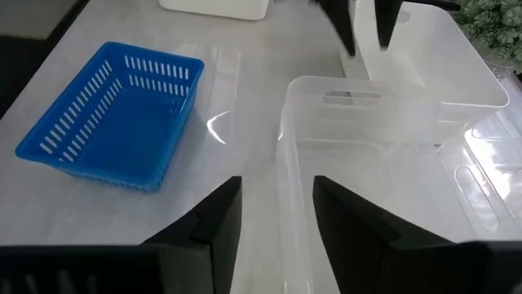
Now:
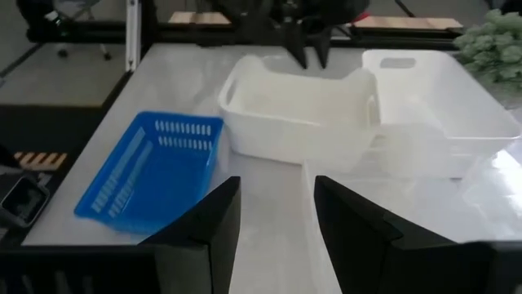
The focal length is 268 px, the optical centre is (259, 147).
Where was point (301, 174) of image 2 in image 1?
[277, 130]
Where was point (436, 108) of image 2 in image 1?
[425, 71]
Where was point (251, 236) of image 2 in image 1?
hidden
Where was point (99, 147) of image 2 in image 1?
[48, 83]
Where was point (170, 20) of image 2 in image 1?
out of view
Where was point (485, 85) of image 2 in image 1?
[479, 49]
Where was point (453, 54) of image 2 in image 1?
[450, 13]
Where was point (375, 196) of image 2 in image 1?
[353, 157]
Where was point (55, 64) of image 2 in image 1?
out of view
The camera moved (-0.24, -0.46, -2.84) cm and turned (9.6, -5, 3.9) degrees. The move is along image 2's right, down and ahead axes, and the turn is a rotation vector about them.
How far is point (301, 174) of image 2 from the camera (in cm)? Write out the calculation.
Match in image 1: (277, 130)
Lens distortion: small
Corrected for the turn = (277, 130) rotated by (-9.6, 5, -3.9) degrees = (301, 173)
Disparity in y = 173 − 174 = -1 px, too small to triangulate
Depth ≈ 34.9 cm
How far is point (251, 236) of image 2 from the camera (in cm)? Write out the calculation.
Match in image 1: hidden, so can't triangulate
Depth ≈ 29.3 cm
